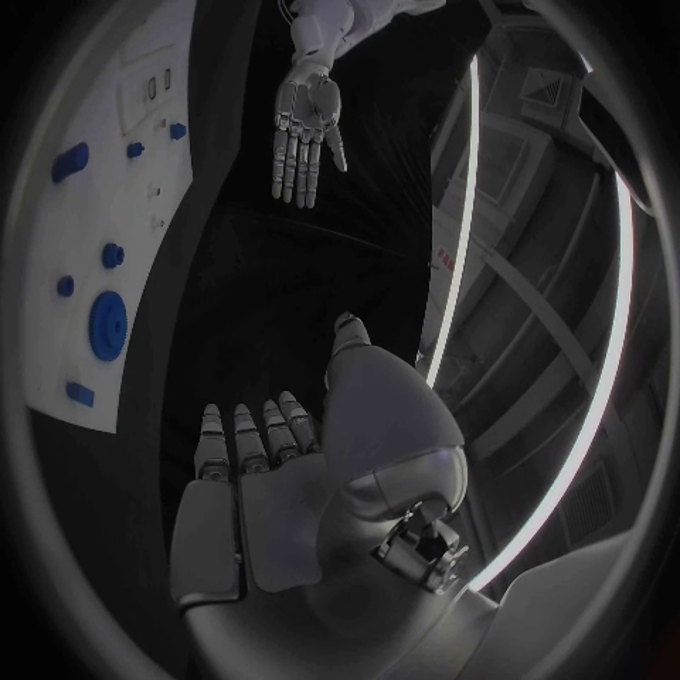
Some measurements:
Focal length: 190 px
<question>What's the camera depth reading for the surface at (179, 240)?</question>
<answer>11.2 inches.</answer>
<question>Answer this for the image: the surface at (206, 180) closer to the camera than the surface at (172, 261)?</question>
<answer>No.</answer>
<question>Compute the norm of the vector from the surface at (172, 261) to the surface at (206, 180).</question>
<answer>7.7 inches.</answer>
